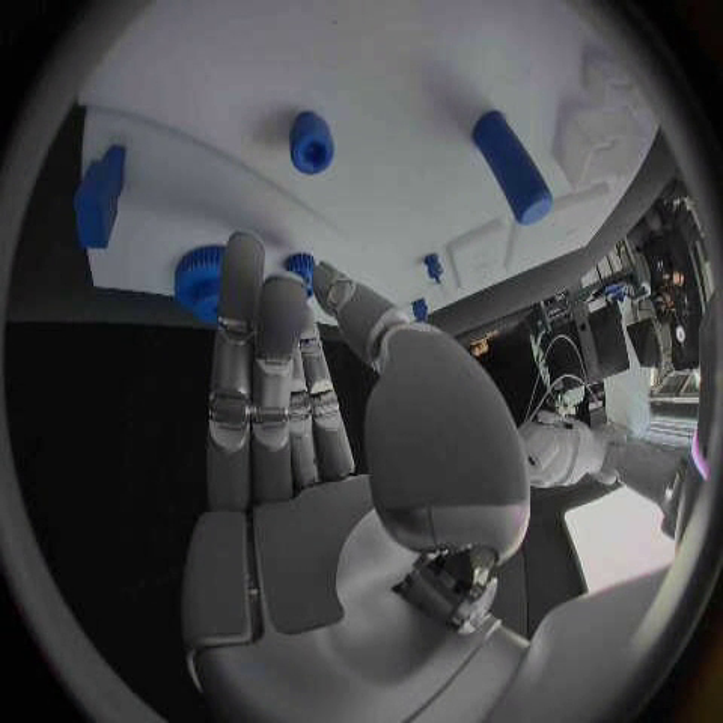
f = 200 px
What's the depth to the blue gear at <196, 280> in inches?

I'd say 3.8 inches.

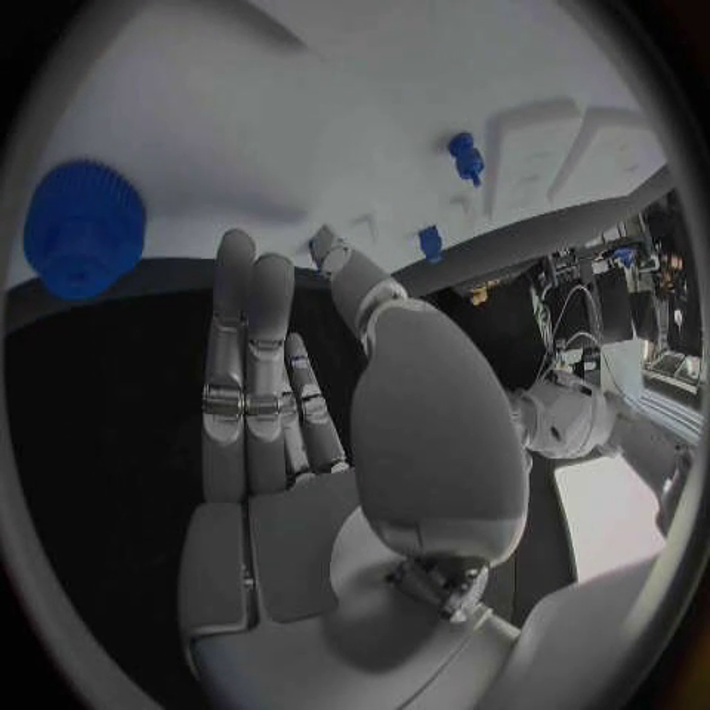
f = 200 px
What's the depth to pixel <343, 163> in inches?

I'd say 3.0 inches.

